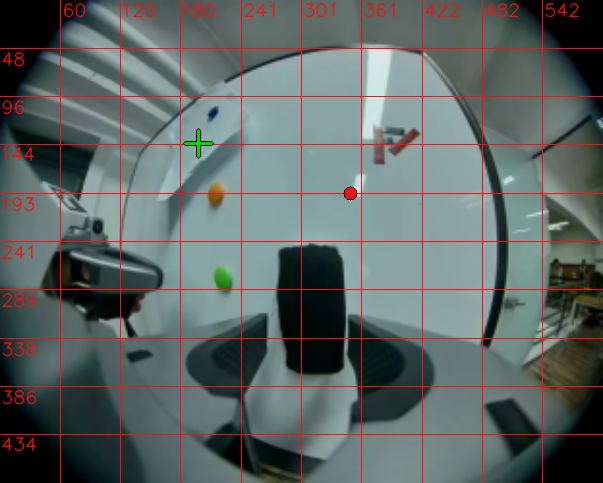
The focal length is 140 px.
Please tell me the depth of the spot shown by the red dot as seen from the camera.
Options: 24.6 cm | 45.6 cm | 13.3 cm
13.3 cm
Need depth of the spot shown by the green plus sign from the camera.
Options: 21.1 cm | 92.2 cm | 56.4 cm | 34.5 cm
21.1 cm
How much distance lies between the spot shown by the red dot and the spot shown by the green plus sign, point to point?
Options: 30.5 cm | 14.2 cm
30.5 cm
